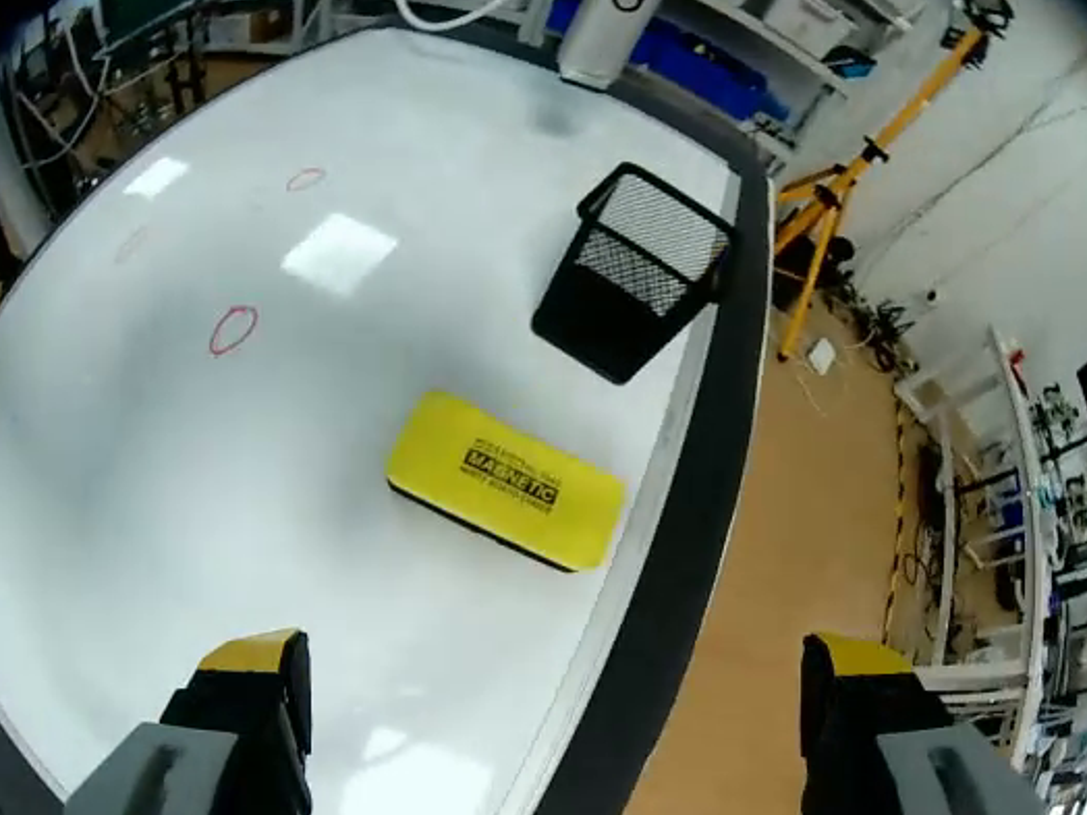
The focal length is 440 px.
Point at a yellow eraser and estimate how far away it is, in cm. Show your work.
Pixel: (519, 492)
Endpoints: (401, 431), (611, 536)
Span in pixels = sqrt((611 - 401)**2 + (536 - 431)**2) = 235 px
Physical span ~ 11.0 cm
Distance = focal length * physical span / span in pixels = 440 * 11.0 / 235 = 20.6 cm
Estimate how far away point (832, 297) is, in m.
1.92
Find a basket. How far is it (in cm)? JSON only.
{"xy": [639, 270], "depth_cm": 18.7}
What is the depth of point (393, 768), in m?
0.16
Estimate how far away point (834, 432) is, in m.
1.53
